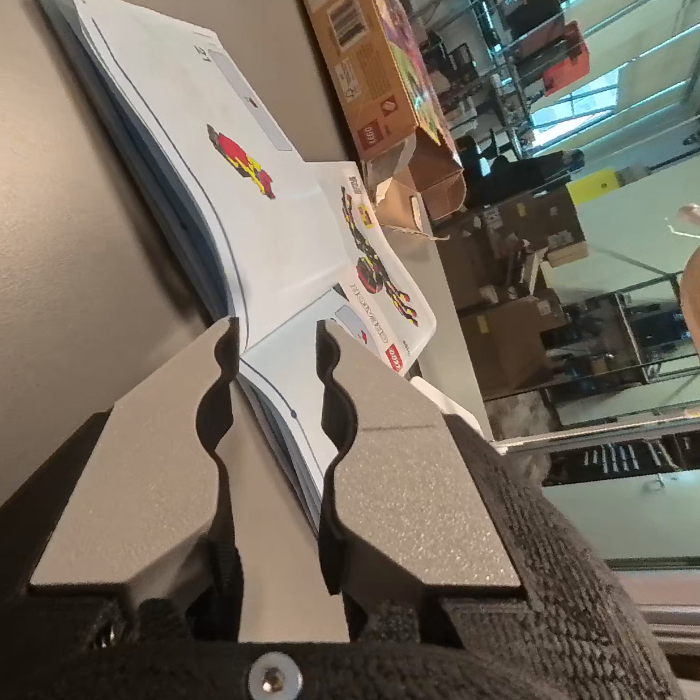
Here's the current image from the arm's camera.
Less than 6 centimeters between the lens and the spot at pixel 329,340?
1: Yes
2: No
Answer: 2
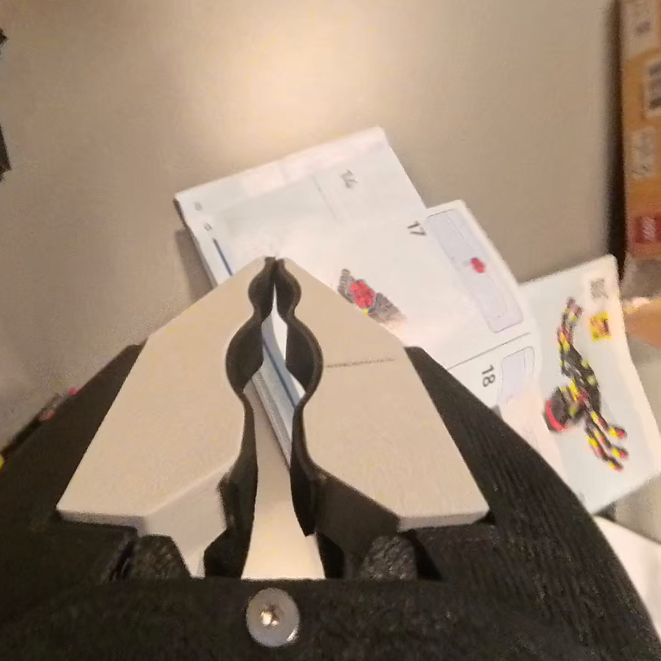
Less than 10 centimeters between the lens and the pale table located at 98,7?
1: Yes
2: No
Answer: 2
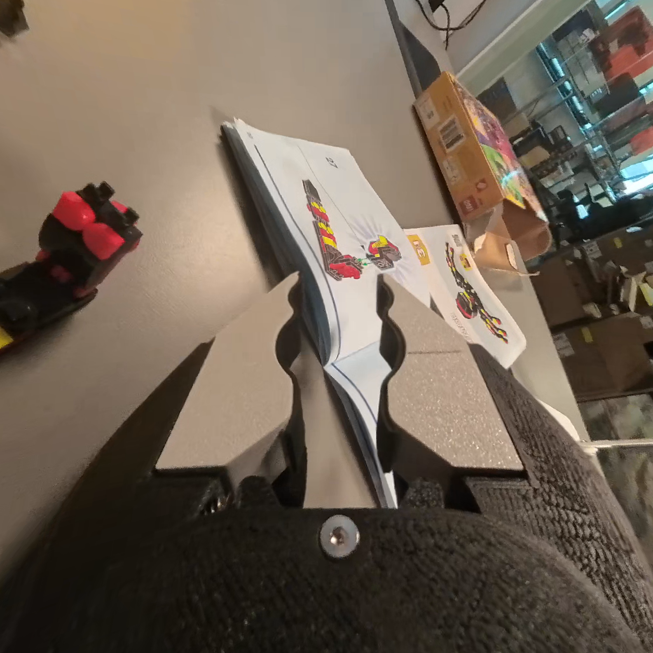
Less than 20 centimeters between the lens and the cardboard set box located at 473,155?
1: Yes
2: No
Answer: 2
